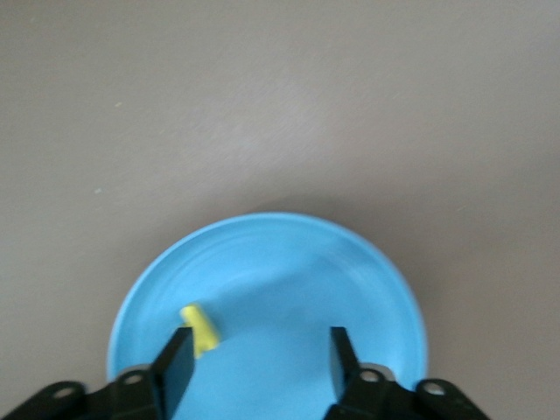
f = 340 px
Input: Move the jaws to point at the blue plate at [275, 279]: how far each way in centimeters? Tell me briefly.
Output: 0.5 centimetres right and 1.3 centimetres up, roughly.
Input: Along the gripper's forward direction, how far do the fingertips have left to the blue plate at [275, 279] in centimeters? Tell me briefly.
Output: I'd say 6.4 centimetres.
